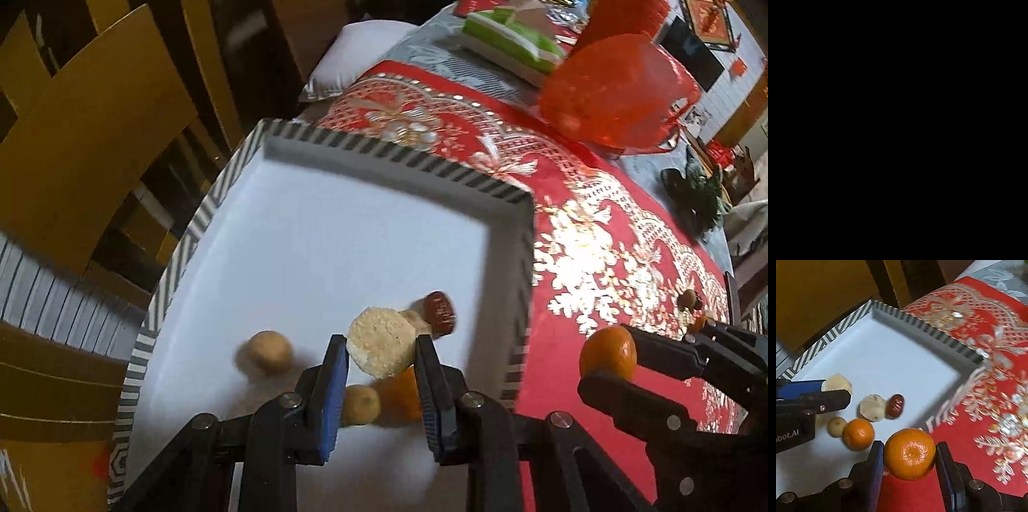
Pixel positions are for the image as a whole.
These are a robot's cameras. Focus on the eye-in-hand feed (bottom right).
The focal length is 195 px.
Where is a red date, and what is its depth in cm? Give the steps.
Location: (895, 404)
Edges: (893, 419), (896, 394)
Size in pixels = √((896 - 893)² + (419 - 394)²) = 25 px
Actual size ≈ 2.9 cm
Depth = focal length · actual size / size in pixels = 195 · 2.9 / 25 = 22.6 cm
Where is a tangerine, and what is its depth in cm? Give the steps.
Location: (858, 434)
Edges: (851, 421), (865, 449)
Size in pixels = √((865 - 851)² + (449 - 421)²) = 31 px
Actual size ≈ 3.4 cm
Depth = focal length · actual size / size in pixels = 195 · 3.4 / 31 = 21.4 cm
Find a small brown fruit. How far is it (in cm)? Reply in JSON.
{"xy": [836, 426], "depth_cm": 21.8}
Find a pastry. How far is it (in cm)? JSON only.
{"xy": [839, 382], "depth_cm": 18.9}
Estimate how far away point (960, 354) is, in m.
0.226
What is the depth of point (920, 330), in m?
0.261
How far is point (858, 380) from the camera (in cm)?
27.0
